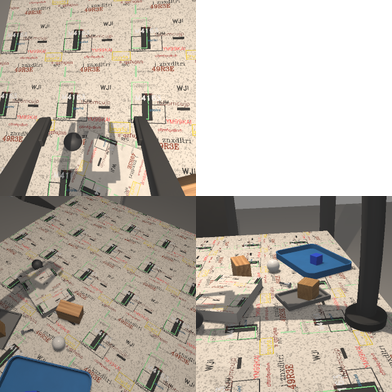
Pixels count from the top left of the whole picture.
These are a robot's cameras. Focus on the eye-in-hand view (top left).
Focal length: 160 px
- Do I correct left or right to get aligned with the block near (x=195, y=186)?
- Right
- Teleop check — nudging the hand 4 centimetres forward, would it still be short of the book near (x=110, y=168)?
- Yes
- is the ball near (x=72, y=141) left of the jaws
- Yes
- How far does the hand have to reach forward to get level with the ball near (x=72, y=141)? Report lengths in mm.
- ~143 millimetres
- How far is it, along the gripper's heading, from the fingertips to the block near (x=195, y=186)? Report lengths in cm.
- ~5.7 centimetres
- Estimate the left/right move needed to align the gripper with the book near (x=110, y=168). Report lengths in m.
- Right 0.024 metres
